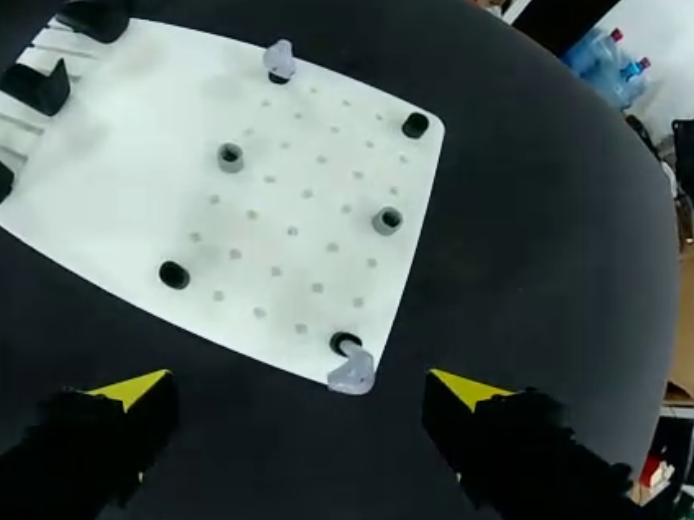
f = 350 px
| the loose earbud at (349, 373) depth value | 121 mm |
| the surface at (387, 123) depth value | 180 mm |
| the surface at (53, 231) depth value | 127 mm |
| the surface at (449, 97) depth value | 204 mm |
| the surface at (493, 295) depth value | 185 mm |
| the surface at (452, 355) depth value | 172 mm |
